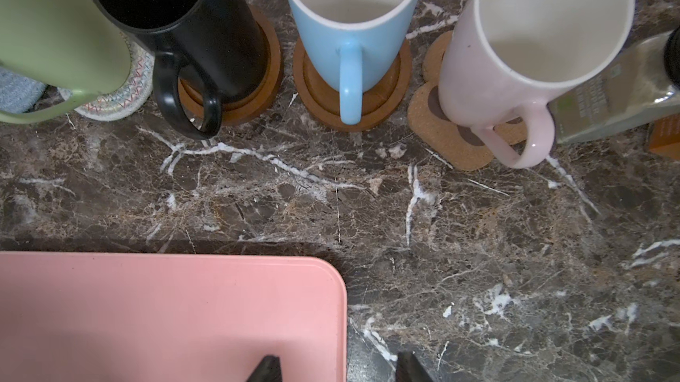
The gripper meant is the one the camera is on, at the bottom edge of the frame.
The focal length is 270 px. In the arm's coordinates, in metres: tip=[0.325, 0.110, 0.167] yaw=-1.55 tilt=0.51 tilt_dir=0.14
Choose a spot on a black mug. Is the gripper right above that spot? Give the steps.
Black mug: pixel (193, 23)
Where the gripper would land: (346, 286)
Offset right in the picture ≈ -0.089 m
Offset up in the picture ≈ 0.161 m
Picture right, in the arm's axes = (cos(yaw), sin(yaw)) = (cos(-1.55), sin(-1.55)) = (0.021, -1.000)
Picture up, in the arm's axes = (-sin(yaw), cos(yaw)) = (1.000, 0.021)
Move = offset right × picture right + offset up × picture up = -0.089 × (0.021, -1.000) + 0.161 × (1.000, 0.021) = (0.159, 0.092) m
Target = tip + move = (0.325, 0.110) + (0.159, 0.092) = (0.484, 0.202) m
Length of the move = √(0.159² + 0.092²) = 0.184 m
Lined up (within 0.02 m)? 0.184 ≥ 0.02, so no
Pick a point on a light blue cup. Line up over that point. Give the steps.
Light blue cup: pixel (348, 50)
Where the gripper would land: (346, 286)
Offset right in the picture ≈ 0.004 m
Offset up in the picture ≈ 0.141 m
Picture right, in the arm's axes = (cos(yaw), sin(yaw)) = (cos(-1.55), sin(-1.55)) = (0.021, -1.000)
Picture up, in the arm's axes = (-sin(yaw), cos(yaw)) = (1.000, 0.021)
Move = offset right × picture right + offset up × picture up = 0.004 × (0.021, -1.000) + 0.141 × (1.000, 0.021) = (0.141, -0.001) m
Target = tip + move = (0.325, 0.110) + (0.141, -0.001) = (0.466, 0.109) m
Length of the move = √(0.141² + (-0.001)²) = 0.141 m
Lined up to begin with (within 0.02 m)? 0.141 ≥ 0.02, so no
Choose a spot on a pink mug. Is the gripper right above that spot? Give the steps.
Pink mug: pixel (538, 36)
Where the gripper would land: (346, 286)
Offset right in the picture ≈ 0.134 m
Offset up in the picture ≈ 0.171 m
Picture right, in the arm's axes = (cos(yaw), sin(yaw)) = (cos(-1.55), sin(-1.55)) = (0.021, -1.000)
Picture up, in the arm's axes = (-sin(yaw), cos(yaw)) = (1.000, 0.021)
Move = offset right × picture right + offset up × picture up = 0.134 × (0.021, -1.000) + 0.171 × (1.000, 0.021) = (0.174, -0.130) m
Target = tip + move = (0.325, 0.110) + (0.174, -0.130) = (0.499, -0.020) m
Length of the move = √(0.174² + (-0.130)²) = 0.217 m
Lined up (within 0.02 m)? 0.217 ≥ 0.02, so no
